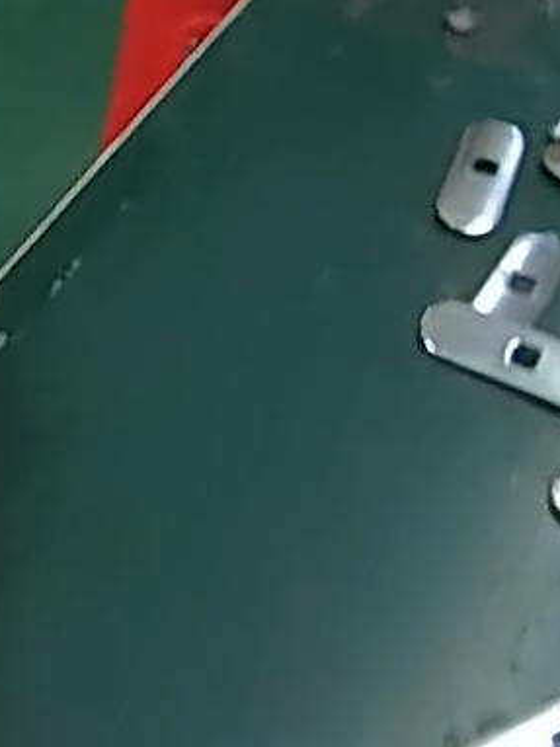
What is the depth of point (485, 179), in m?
0.396
